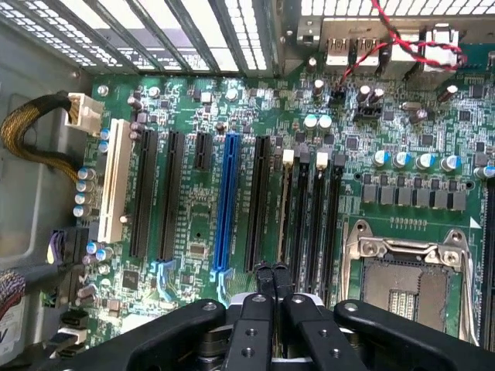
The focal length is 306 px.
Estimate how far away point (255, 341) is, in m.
0.080
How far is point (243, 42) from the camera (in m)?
0.165
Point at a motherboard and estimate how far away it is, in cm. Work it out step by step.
Pixel: (232, 193)
Opposite edges: (79, 207), (486, 204)
Span in the image = √((486 − 79)² + (207 − 204)²) = 407 px
True span ≈ 26.8 cm
Distance from the camera = focal length × true span / span in the image = 306 × 26.8 / 407 = 20.1 cm
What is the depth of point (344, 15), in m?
0.166
